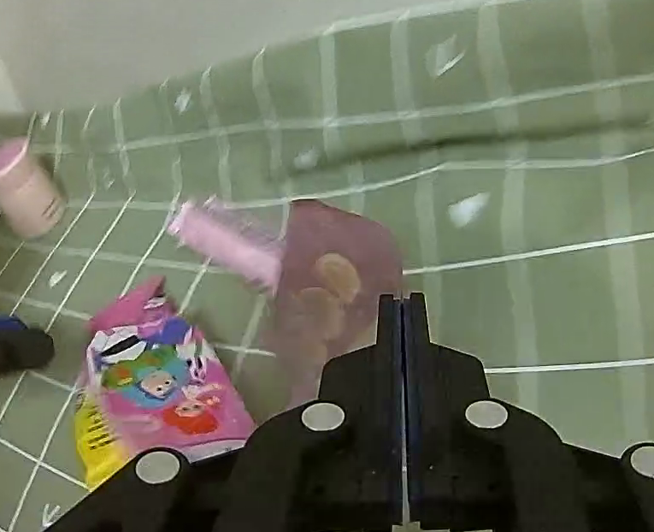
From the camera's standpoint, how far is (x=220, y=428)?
212mm

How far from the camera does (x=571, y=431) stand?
0.610 ft

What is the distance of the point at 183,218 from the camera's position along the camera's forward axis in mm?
313

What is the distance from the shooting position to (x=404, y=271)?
249mm

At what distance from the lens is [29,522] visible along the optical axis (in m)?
0.217

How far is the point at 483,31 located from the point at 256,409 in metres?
0.194

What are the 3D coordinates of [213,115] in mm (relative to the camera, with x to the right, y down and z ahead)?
(-71, -90, 310)

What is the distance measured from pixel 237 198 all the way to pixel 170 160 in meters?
0.063

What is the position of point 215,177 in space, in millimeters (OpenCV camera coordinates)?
(-72, -55, 331)

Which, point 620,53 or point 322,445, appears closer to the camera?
point 322,445

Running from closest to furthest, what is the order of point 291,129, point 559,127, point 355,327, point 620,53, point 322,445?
point 322,445 → point 355,327 → point 620,53 → point 559,127 → point 291,129

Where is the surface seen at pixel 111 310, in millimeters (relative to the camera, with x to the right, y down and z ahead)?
(-129, 30, 298)

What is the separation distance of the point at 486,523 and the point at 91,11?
0.366 m

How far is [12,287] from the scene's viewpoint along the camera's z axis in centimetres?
33.4

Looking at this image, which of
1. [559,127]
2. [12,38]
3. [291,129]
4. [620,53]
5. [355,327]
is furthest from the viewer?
[12,38]

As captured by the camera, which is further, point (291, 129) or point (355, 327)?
point (291, 129)

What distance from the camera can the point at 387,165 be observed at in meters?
0.259

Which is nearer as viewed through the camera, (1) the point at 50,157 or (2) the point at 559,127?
(2) the point at 559,127

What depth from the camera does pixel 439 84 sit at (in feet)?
0.712

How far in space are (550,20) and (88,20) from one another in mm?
301

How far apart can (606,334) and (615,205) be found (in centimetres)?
5.2

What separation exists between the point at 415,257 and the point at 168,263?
155 mm

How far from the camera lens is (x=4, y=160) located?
34.7cm
